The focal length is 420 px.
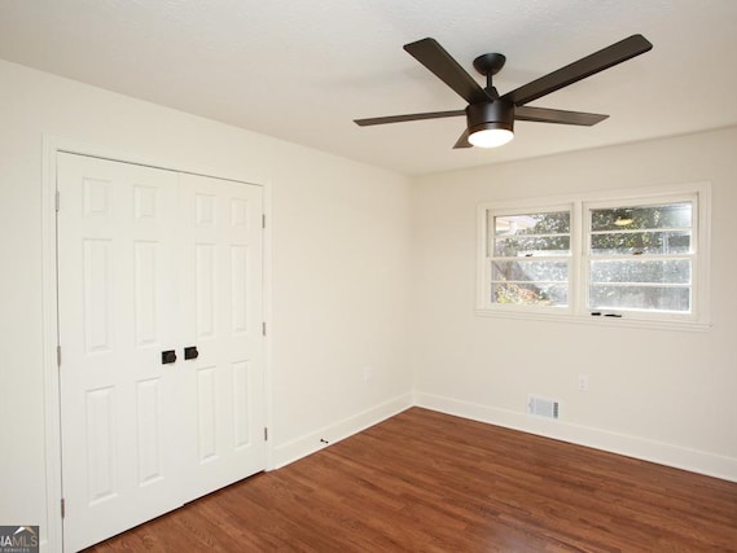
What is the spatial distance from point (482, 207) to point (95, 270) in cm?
326

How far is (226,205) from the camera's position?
2904mm

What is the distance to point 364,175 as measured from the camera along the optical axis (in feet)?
13.3

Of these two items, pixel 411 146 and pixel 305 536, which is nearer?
pixel 305 536

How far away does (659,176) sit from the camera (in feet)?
10.7

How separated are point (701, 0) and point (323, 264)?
279 centimetres

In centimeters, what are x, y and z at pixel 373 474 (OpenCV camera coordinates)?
(4, 145, 311)

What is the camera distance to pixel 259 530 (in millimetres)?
2452

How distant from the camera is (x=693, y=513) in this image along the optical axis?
259 centimetres

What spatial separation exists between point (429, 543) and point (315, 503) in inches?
31.0

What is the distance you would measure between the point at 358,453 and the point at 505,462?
1.16 meters

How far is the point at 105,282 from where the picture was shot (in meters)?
2.36

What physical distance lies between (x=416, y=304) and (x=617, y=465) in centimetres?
229

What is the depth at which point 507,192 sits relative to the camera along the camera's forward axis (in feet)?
13.2

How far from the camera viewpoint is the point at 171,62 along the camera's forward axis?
206 cm

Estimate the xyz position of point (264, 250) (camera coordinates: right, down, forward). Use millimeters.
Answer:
(-765, -192, 3143)

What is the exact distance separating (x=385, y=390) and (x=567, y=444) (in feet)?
5.65

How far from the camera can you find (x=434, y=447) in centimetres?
357

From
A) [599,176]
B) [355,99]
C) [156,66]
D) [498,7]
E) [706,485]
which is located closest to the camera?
[498,7]

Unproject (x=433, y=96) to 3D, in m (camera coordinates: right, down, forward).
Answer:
(0.37, -1.02, 2.41)

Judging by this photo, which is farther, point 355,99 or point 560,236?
point 560,236

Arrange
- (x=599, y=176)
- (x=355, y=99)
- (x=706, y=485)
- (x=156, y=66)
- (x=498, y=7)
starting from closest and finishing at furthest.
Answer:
(x=498, y=7)
(x=156, y=66)
(x=355, y=99)
(x=706, y=485)
(x=599, y=176)

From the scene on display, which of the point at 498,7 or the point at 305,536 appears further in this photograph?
the point at 305,536
